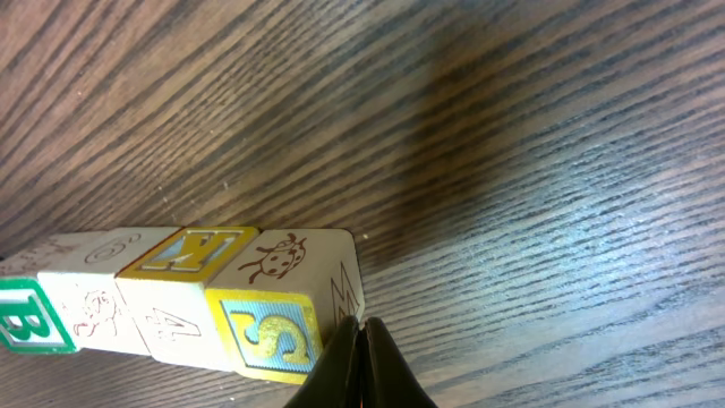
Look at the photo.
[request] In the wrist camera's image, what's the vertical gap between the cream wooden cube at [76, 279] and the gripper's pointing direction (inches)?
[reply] up 0.3
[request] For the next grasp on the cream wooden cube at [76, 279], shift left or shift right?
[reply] left
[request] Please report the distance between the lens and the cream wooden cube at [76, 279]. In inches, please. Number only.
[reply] 4.1
